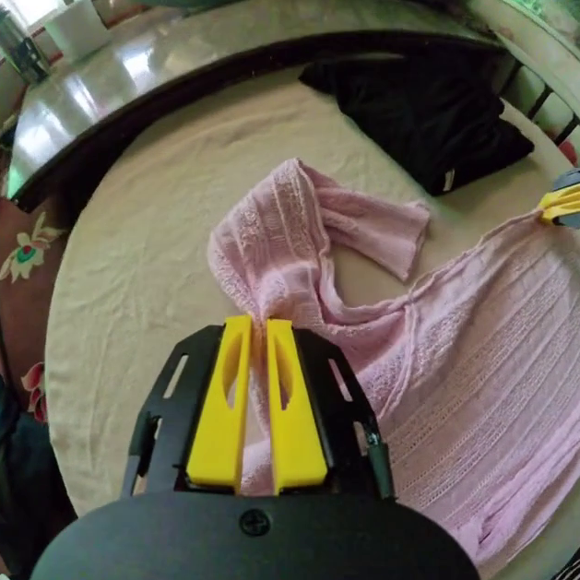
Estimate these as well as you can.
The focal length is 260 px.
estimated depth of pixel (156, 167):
10.4 inches
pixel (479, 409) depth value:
7.7 inches
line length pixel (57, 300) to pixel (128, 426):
6.5 inches
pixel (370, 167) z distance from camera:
10.6 inches
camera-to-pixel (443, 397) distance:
7.9 inches
